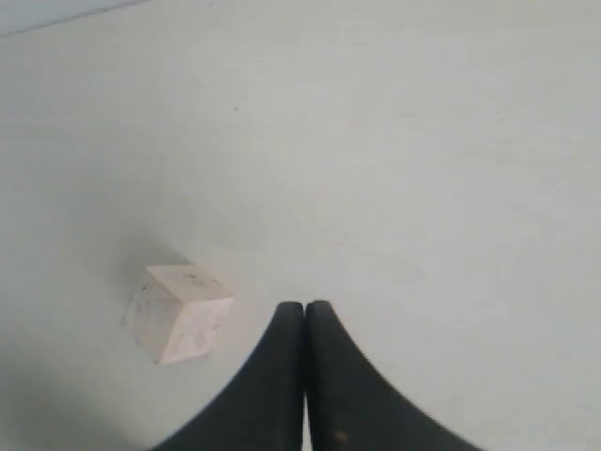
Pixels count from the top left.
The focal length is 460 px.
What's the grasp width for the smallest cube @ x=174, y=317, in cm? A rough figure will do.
I'd estimate 5 centimetres.

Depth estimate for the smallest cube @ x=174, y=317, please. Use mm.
242 millimetres or so.

